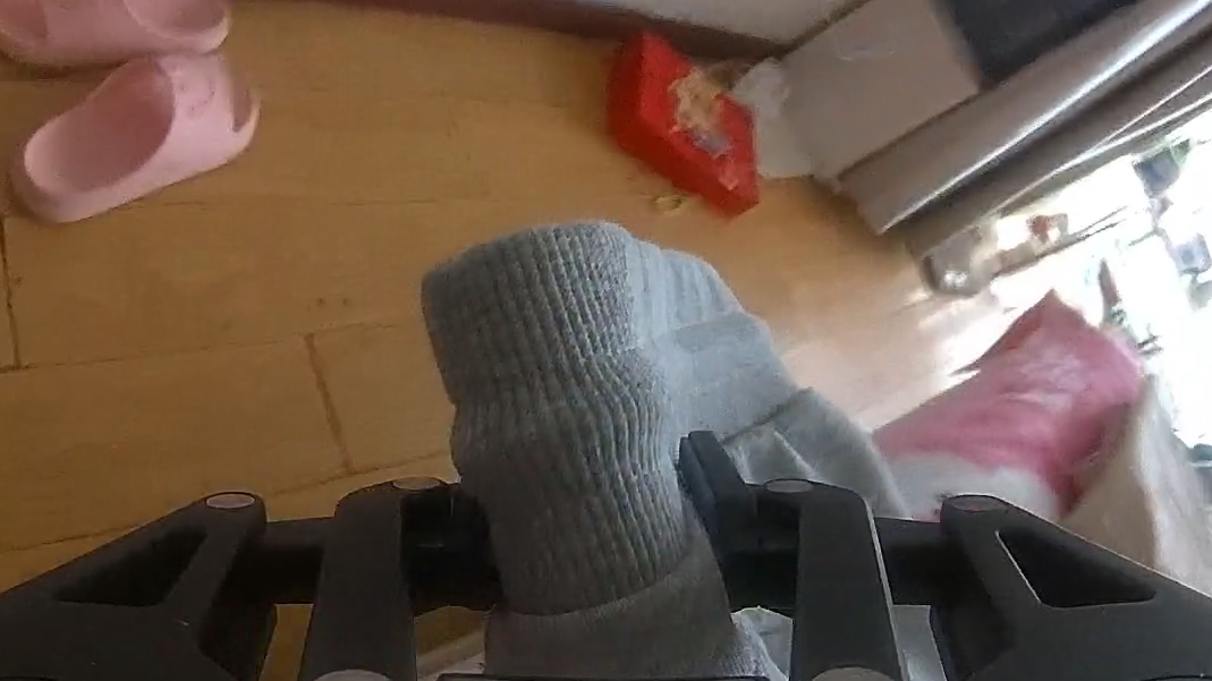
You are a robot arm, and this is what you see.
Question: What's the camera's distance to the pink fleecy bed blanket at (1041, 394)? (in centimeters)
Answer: Around 51.7 centimeters.

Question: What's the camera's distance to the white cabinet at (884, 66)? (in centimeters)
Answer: Around 138.9 centimeters.

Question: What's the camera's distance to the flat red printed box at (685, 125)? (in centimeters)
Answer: Around 114.9 centimeters.

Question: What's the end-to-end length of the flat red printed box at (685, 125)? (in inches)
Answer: Around 10.7 inches.

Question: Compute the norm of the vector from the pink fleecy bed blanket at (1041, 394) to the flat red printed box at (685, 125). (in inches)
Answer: Around 27.9 inches.

